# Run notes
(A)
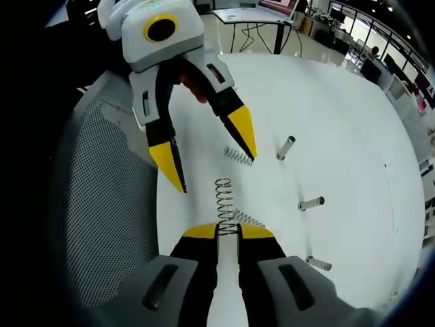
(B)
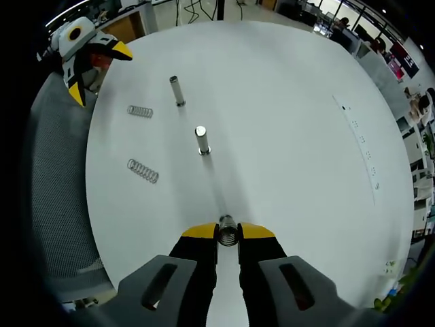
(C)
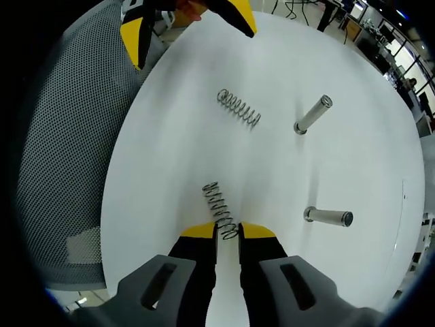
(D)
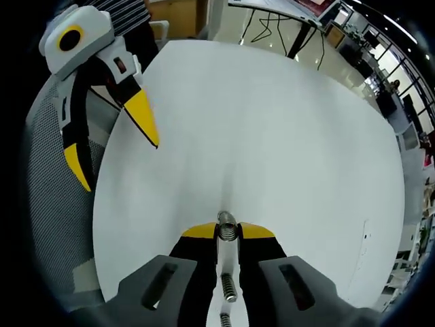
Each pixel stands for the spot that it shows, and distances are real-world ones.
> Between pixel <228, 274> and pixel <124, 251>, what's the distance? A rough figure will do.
16 cm
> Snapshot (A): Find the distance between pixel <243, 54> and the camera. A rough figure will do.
41 cm
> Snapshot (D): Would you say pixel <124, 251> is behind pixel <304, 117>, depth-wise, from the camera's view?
No
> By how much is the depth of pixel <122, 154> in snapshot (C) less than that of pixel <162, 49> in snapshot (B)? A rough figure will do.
14 cm
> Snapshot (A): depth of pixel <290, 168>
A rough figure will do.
23 cm
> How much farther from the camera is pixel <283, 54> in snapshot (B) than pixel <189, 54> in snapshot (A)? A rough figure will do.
19 cm
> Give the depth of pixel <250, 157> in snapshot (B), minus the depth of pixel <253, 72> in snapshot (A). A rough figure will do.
-16 cm
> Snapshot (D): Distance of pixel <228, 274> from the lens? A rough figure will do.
15 cm
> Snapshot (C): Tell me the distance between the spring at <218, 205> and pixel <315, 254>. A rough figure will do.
12 cm
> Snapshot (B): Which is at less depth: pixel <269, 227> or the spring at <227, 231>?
The spring at <227, 231>
